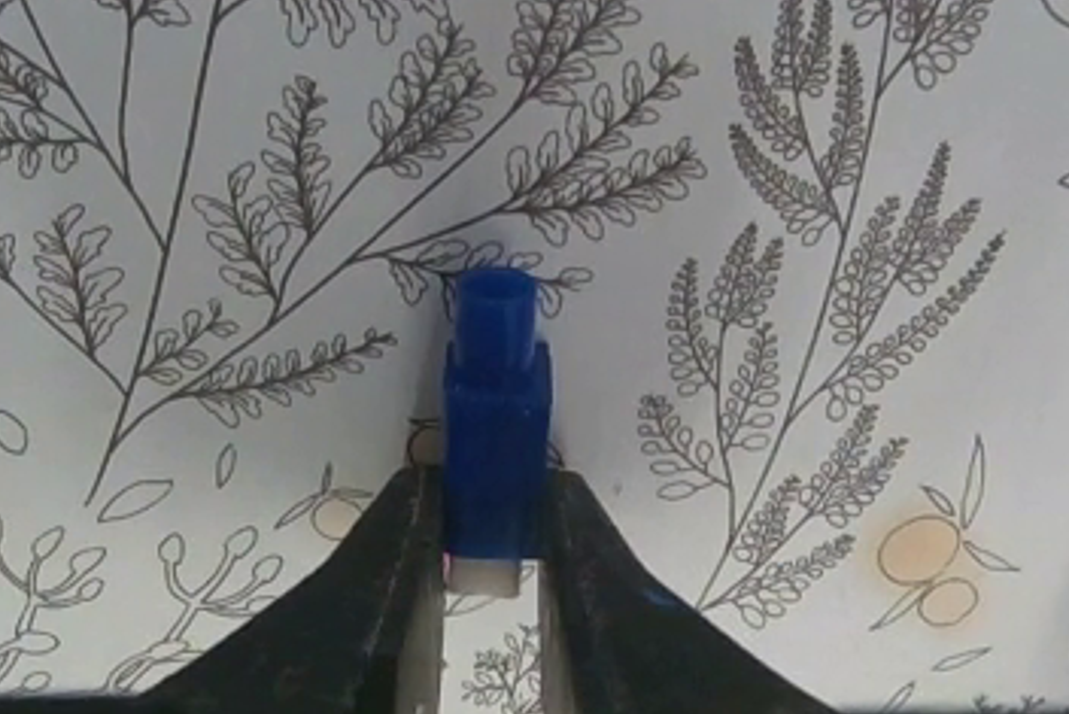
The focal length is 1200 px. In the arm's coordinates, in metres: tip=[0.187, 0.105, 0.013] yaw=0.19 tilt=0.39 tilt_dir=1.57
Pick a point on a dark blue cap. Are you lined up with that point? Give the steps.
Dark blue cap: pixel (499, 360)
Spot straight below the gripper: (487, 498)
Gap right in the image: about 0.001 m
Gap up in the image: about 0.022 m
Image right, in the arm's axes = (cos(yaw), sin(yaw)) = (cos(0.19), sin(0.19)) = (0.982, 0.189)
Image up, in the arm's axes = (-sin(yaw), cos(yaw)) = (-0.189, 0.982)
Move = gap right * image right + gap up * image up = 0.001 * (0.982, 0.189) + 0.022 * (-0.189, 0.982) = (-0.003, 0.022) m
New position = tip + move = (0.187, 0.105) + (-0.003, 0.022) = (0.184, 0.127) m
Distance to move = sqrt((-0.003)^2 + 0.022^2) = 0.022 m
Lined up (within 0.02 m)? 0.022 >= 0.02, so no
